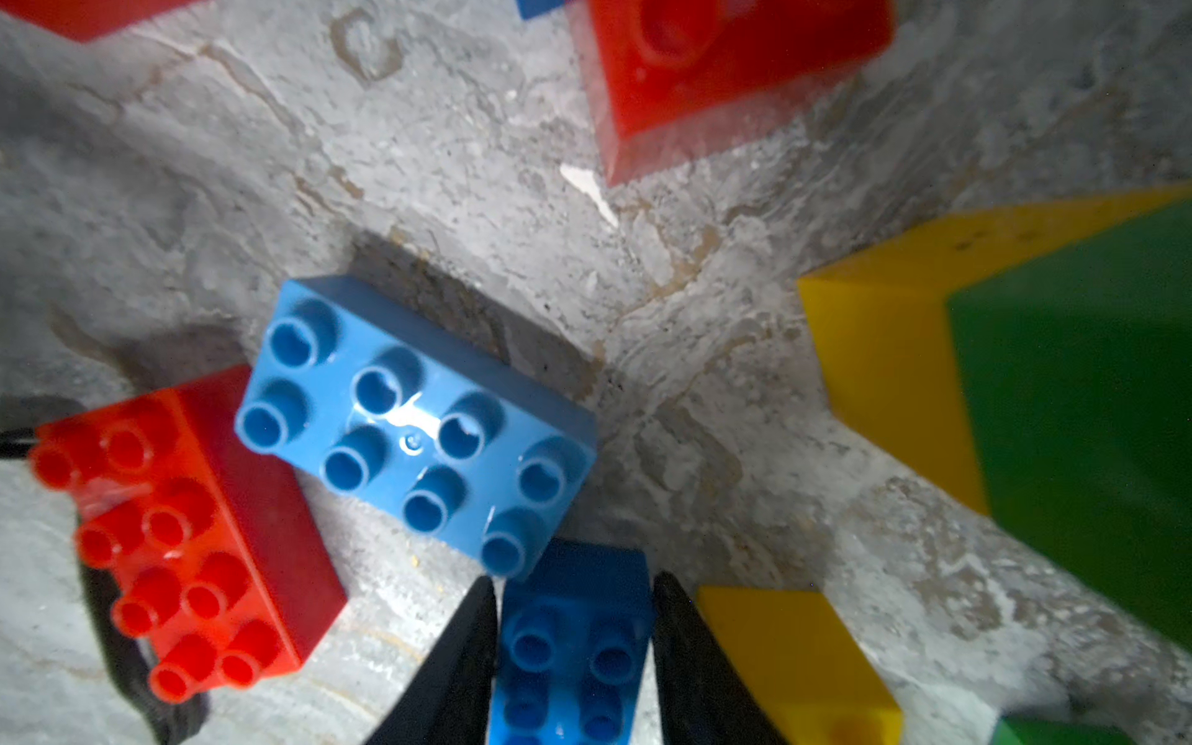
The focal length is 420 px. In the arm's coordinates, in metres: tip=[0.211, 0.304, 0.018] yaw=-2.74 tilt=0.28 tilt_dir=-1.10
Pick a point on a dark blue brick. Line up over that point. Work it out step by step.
Dark blue brick: at (570, 658)
Going straight down, the gripper lands at: (580, 603)
Error right in the picture: about -0.002 m
Error up in the picture: about -0.003 m
Picture right, in the arm's axes = (cos(yaw), sin(yaw)) = (cos(-2.74), sin(-2.74)) = (-0.920, -0.391)
Picture up, in the arm's axes = (-sin(yaw), cos(yaw)) = (0.391, -0.920)
Move = error right * picture right + error up * picture up = -0.002 * (-0.920, -0.391) + (-0.003) * (0.391, -0.920) = (0.001, 0.004) m
Target = tip + move = (0.211, 0.304) + (0.001, 0.004) = (0.212, 0.308) m
Distance to move = sqrt(0.001^2 + 0.004^2) = 0.004 m
Already lined up (within 0.02 m)? 0.004 < 0.02, so yes
